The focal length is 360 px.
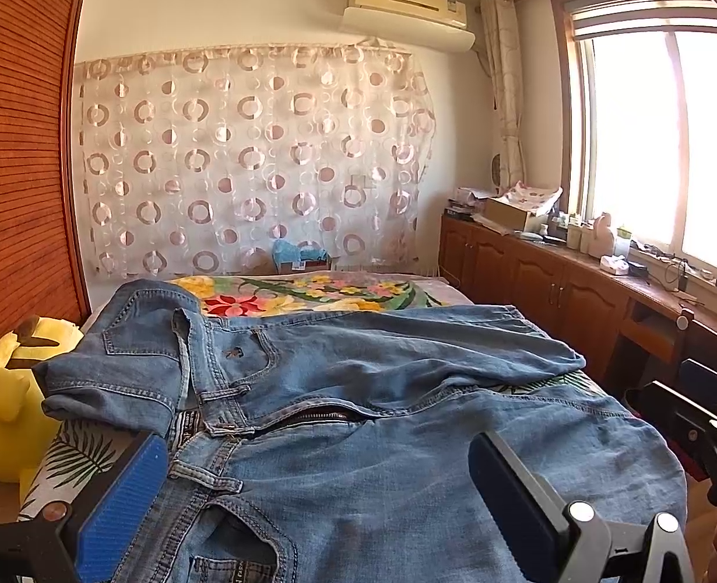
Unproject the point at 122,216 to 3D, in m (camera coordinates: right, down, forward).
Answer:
(-1.279, -0.458, 1.671)

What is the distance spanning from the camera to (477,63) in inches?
80.40

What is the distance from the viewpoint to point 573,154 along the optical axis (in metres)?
1.66

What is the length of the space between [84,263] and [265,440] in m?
2.07

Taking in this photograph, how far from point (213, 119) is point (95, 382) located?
6.100ft

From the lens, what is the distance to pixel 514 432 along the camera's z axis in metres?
0.28

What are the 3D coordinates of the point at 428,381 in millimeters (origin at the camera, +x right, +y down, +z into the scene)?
(73, 91, 359)

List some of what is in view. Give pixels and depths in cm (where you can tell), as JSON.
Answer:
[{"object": "bed", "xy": [296, 293], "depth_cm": 128.4}, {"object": "yellow plush toy", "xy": [4, 404]}]

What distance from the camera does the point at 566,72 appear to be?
1.54m

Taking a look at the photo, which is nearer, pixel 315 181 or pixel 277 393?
pixel 277 393

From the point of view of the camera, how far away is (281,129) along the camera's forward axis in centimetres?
184.3

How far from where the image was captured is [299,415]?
0.28 meters

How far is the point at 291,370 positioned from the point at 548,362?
0.33 meters

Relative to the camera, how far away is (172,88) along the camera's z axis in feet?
5.13

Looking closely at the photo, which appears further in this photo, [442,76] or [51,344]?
[442,76]

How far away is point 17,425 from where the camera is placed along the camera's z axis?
12.35 inches

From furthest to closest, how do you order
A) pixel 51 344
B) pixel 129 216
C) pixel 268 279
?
pixel 129 216 → pixel 268 279 → pixel 51 344

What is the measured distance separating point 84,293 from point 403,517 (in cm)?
126.9
